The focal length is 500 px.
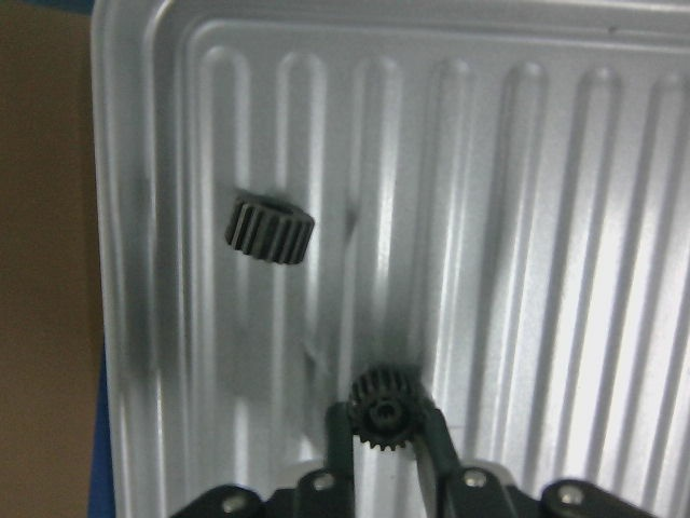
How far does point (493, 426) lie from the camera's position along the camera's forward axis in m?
0.16

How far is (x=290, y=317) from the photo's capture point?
5.82 inches

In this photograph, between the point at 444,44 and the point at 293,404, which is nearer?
the point at 444,44

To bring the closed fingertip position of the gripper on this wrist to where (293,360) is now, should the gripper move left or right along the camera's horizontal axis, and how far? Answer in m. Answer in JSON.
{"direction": "left", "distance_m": 0.028}

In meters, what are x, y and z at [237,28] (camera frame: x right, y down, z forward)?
(-0.029, -0.060, 0.131)

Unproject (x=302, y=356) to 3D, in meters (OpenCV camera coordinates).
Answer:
(-0.013, 0.029, 0.150)

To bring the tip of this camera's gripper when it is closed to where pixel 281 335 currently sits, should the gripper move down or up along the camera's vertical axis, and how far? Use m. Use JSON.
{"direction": "up", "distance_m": 0.035}

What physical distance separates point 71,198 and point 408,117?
0.10 m

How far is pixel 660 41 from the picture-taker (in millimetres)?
134

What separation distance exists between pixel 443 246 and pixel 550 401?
0.06 metres

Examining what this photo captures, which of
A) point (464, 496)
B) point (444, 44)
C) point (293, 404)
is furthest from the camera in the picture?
point (293, 404)

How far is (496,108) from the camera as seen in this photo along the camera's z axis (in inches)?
5.39

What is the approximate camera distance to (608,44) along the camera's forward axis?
13.4 cm

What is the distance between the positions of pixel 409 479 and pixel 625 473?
0.07 metres

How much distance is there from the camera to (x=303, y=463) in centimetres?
15.4

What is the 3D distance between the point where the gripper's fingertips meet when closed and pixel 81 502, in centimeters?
9.9

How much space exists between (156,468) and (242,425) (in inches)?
1.18

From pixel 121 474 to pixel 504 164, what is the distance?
0.15 m

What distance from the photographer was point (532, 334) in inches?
5.92

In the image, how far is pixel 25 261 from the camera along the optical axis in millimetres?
144

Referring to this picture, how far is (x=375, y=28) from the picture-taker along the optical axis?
0.433 feet

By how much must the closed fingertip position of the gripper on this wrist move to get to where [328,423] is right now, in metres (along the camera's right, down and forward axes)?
(-0.017, -0.009, -0.012)

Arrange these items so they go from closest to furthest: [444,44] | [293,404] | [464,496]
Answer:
[464,496] < [444,44] < [293,404]

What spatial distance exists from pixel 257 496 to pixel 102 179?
8.8 centimetres

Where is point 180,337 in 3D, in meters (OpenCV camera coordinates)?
(-0.049, 0.023, 0.147)

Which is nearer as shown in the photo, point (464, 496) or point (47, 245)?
point (464, 496)

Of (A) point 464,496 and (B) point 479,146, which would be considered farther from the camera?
(B) point 479,146
